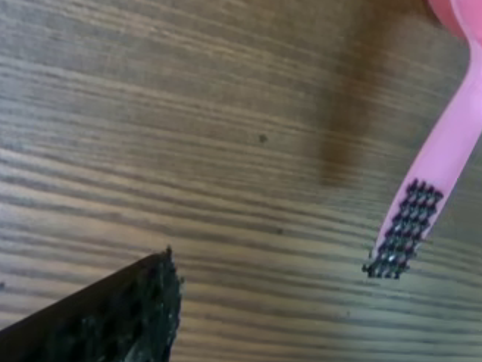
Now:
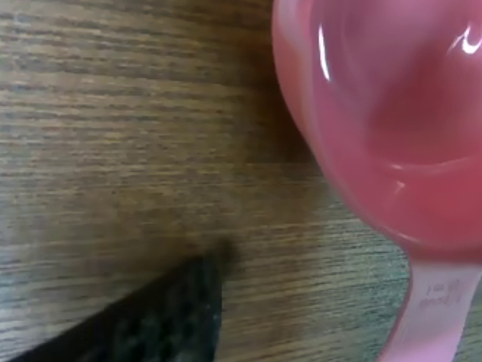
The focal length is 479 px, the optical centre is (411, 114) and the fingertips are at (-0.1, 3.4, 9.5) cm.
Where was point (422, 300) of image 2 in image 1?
[470, 86]
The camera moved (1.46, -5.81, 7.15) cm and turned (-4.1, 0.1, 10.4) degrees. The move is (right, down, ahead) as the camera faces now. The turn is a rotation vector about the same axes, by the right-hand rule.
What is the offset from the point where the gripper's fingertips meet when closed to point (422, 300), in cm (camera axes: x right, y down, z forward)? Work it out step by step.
In image 1: (470, 86)
Lens distortion: small
Corrected for the turn = (470, 86) rotated by (4.1, -0.1, -10.4) degrees = (460, 41)
Shift in y = 41 − 300 = -259 px
Pixels from centre = 41 − 114 = -73 px
Depth = (focal length × move down − pixels from centre × move ahead) ÷ shift = (479 × (-5.81) − (-73) × 7.15) ÷ (-259) = (-2782.99 − (-521.95)) ÷ (-259) = -2261.04 ÷ (-259) = 8.7 cm
Right of the camera = (x − centre x) × depth ÷ focal length = (422 − 411) × 8.7 ÷ 479 = 0.2 cm
Down from the camera = (y − centre y) × depth ÷ focal length = (300 − 114) × 8.7 ÷ 479 = 3.4 cm
From the fingertips = (right, down, depth) − fingertips = (0.2, 3.4, 8.7) − (-0.1, 3.4, 9.5) = (0.3, 0.0, -0.8) cm
Between the fingers? yes
